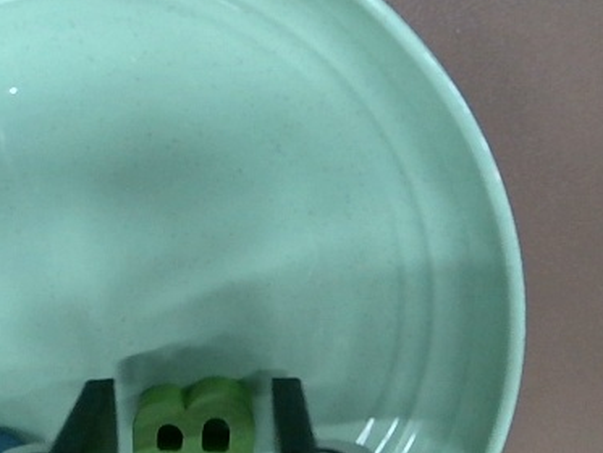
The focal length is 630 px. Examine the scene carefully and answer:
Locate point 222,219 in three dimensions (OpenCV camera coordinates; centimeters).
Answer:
(-1.9, -0.2, 14.9)

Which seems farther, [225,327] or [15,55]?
[225,327]

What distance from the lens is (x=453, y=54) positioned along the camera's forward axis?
14.8cm

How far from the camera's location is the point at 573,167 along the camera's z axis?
0.519 ft

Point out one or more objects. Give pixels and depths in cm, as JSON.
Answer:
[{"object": "plate", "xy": [393, 86], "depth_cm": 13.0}]

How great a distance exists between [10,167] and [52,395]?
0.060m

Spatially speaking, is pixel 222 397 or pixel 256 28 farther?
pixel 222 397

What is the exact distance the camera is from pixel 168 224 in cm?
14.9

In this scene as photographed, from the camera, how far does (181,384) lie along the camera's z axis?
0.535 feet

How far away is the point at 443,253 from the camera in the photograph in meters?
0.145

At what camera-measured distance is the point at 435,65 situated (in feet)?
0.396

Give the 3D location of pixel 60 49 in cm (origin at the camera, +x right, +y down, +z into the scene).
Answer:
(-5.5, -4.0, 13.5)

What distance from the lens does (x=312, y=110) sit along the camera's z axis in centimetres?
14.1

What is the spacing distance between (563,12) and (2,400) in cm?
16.8

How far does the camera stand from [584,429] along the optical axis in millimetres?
178

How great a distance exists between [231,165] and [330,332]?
48 mm

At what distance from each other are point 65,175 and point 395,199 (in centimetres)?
7.7
